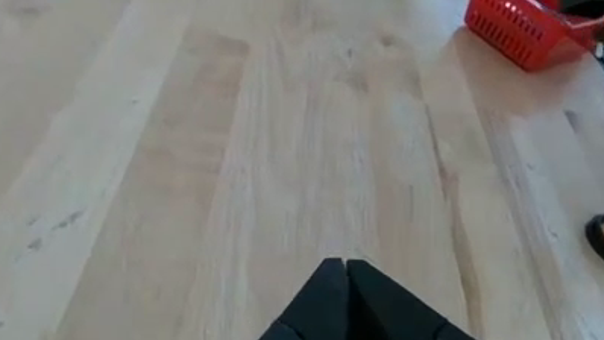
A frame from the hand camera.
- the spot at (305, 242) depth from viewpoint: 10.0 in
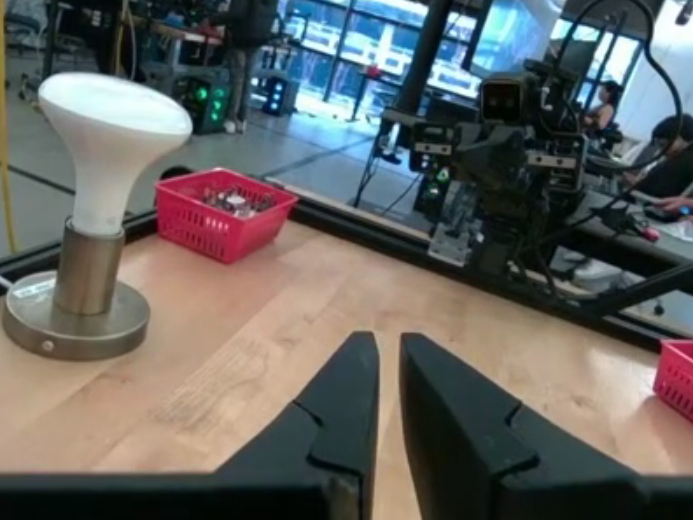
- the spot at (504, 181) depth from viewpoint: 22.5 in
